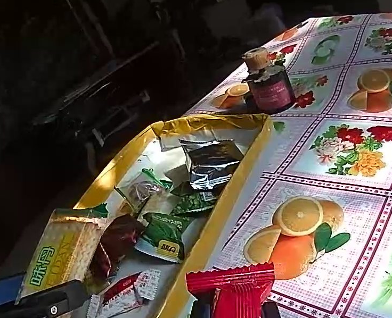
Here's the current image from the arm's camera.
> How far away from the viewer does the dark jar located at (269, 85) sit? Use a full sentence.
The image puts the dark jar located at (269, 85) at a depth of 42.7 cm.
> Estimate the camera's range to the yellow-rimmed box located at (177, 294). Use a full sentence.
The range from the camera to the yellow-rimmed box located at (177, 294) is 22.0 cm.
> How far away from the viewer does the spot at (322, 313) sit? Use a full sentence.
The scene depth at the spot at (322, 313) is 18.3 cm.
